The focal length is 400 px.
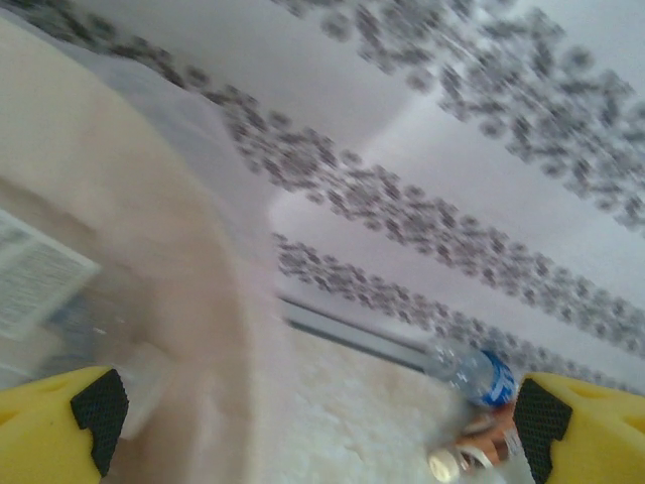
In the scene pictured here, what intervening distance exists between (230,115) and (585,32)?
0.704ft

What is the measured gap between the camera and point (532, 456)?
88 mm

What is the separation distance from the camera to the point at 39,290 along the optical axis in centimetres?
16.7

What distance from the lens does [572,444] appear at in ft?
0.244

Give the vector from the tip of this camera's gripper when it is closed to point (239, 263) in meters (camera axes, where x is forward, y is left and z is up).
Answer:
(0.043, 0.027, 0.028)

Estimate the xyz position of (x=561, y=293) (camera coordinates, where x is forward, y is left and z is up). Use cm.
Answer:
(40.4, -25.3, -5.0)

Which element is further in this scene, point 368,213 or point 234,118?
point 368,213

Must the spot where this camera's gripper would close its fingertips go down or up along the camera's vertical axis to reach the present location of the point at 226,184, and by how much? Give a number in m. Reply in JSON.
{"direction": "up", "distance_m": 0.058}

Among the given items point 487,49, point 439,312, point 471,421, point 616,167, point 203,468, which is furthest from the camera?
point 471,421

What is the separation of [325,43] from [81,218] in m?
0.163

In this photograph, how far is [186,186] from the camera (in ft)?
0.468

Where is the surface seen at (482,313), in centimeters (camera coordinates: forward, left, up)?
(46.4, -19.6, -8.0)

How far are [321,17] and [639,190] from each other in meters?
0.250

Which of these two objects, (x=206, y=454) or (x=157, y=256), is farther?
(x=157, y=256)

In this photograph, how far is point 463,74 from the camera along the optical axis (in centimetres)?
22.9

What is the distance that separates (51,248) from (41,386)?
0.420 ft

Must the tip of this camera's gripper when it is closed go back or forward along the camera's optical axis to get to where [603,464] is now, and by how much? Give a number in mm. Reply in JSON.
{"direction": "back", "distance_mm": 27}

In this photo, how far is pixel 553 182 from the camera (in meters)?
0.285

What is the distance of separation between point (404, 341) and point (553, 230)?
270 millimetres

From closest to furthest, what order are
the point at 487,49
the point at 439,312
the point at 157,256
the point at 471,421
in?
the point at 157,256, the point at 487,49, the point at 439,312, the point at 471,421

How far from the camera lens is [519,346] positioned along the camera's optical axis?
20.53 inches

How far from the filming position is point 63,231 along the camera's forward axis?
0.199 m

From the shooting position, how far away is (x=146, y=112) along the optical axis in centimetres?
14.5

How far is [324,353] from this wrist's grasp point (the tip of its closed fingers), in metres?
0.397

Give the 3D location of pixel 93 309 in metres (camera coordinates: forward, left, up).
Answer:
(0.187, 0.106, -0.030)

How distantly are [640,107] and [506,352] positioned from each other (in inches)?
15.55

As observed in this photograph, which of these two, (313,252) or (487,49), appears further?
(313,252)
